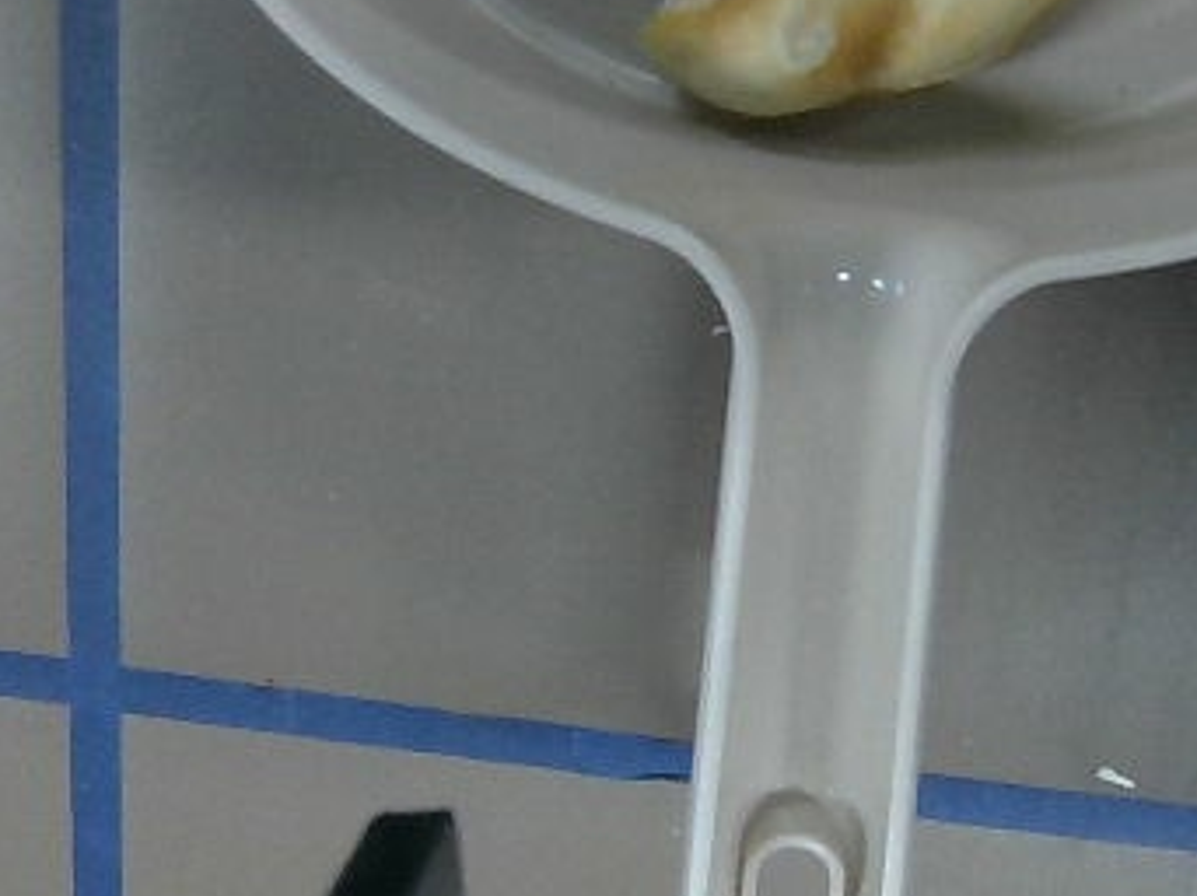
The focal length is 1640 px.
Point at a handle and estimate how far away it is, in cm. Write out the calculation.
Position in the image: (855, 320)
Edges: (702, 708), (919, 723)
Size in the image = √((919 − 702)² + (723 − 708)²) = 218 px
Real size ≈ 3.1 cm
Distance = focal length × real size ÷ size in the image = 1640 × 3.1 ÷ 218 = 23.3 cm
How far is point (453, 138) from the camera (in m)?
0.22
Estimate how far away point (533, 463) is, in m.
0.29
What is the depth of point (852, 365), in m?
0.22
